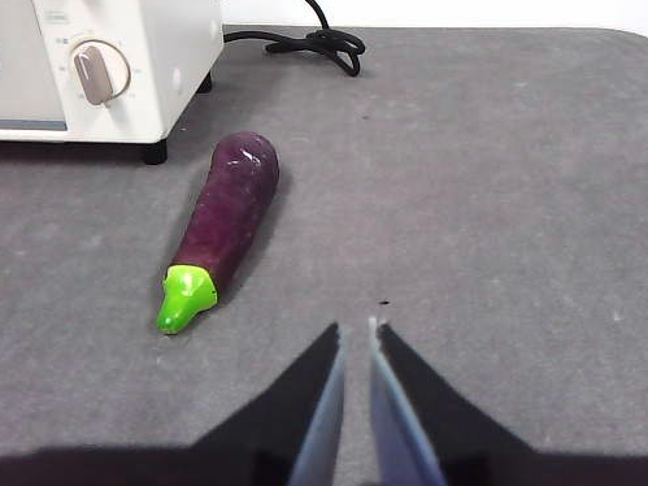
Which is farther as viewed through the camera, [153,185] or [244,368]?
[153,185]

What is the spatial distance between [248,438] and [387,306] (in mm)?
232

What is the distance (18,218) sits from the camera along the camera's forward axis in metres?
0.38

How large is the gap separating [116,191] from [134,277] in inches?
3.86

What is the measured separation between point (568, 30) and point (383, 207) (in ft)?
1.66

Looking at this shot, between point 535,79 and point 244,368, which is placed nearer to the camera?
point 244,368

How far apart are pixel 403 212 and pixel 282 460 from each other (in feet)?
1.07

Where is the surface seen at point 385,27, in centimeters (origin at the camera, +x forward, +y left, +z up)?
(73.8, -7.8, 27.6)

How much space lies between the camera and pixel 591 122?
1.633ft

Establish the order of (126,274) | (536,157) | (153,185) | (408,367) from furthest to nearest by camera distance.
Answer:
(536,157) > (153,185) > (126,274) > (408,367)

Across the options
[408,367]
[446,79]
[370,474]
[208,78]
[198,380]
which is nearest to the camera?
[408,367]

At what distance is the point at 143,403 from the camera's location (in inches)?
10.34

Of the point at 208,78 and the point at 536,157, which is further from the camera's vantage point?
the point at 208,78

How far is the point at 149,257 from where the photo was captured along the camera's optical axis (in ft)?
1.14

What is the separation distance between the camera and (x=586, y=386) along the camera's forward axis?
10.41 inches

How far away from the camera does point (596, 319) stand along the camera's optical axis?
30.0cm

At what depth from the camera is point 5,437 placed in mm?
250

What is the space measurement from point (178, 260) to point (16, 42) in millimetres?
187

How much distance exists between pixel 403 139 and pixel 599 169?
0.500 ft

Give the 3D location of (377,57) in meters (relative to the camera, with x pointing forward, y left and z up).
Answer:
(0.640, -0.059, 0.205)

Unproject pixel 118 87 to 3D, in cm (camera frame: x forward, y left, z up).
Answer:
(38.0, 13.0, 9.9)

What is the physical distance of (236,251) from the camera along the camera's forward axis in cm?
32.1

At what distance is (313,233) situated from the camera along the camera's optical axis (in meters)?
0.36
